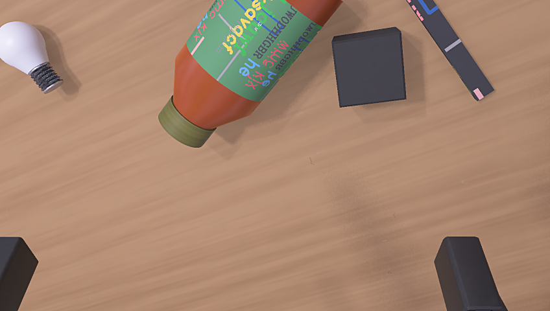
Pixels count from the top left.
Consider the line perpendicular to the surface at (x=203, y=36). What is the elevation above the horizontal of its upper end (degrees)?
approximately 48°

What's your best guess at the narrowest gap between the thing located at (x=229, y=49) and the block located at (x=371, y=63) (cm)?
approximately 0.8 cm

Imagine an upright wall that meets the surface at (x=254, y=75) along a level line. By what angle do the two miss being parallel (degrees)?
approximately 55°

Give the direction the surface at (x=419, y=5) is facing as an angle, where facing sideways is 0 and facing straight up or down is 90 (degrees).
approximately 90°

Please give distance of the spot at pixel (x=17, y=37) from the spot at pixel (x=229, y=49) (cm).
approximately 13.1 cm

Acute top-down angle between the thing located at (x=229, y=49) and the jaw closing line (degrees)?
approximately 51°

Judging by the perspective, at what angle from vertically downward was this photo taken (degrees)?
approximately 21°

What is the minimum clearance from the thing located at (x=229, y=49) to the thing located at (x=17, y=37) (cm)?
approximately 6.8 cm

